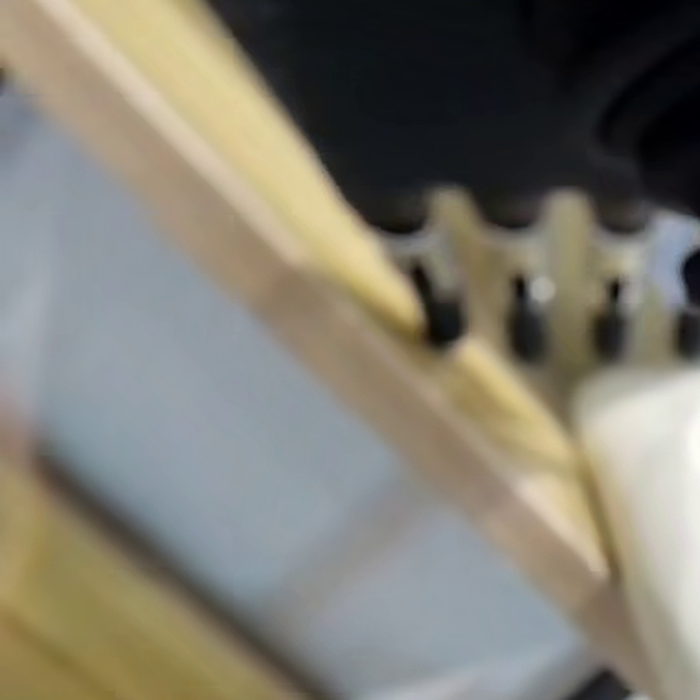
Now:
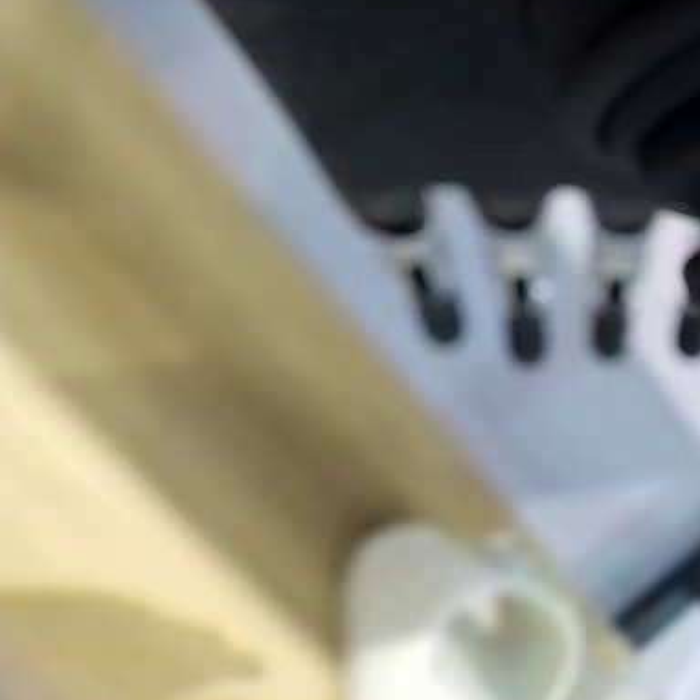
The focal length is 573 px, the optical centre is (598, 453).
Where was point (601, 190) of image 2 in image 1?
on the gripper
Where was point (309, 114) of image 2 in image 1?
on the gripper
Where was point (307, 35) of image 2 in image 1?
on the gripper
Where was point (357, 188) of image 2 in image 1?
on the gripper
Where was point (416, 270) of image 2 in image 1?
on the gripper
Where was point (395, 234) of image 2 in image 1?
on the gripper
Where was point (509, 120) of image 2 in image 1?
on the gripper
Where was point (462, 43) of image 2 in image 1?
on the gripper
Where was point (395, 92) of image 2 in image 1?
on the gripper
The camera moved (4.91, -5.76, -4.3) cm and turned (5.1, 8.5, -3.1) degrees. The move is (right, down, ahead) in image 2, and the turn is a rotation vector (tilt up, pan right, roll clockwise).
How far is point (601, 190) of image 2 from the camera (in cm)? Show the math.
Match in image 1: it moves with the camera, so can't triangulate
Depth by eye: about 8.8 cm
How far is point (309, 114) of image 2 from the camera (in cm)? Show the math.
Match in image 1: it moves with the camera, so can't triangulate
Depth by eye: about 8.8 cm
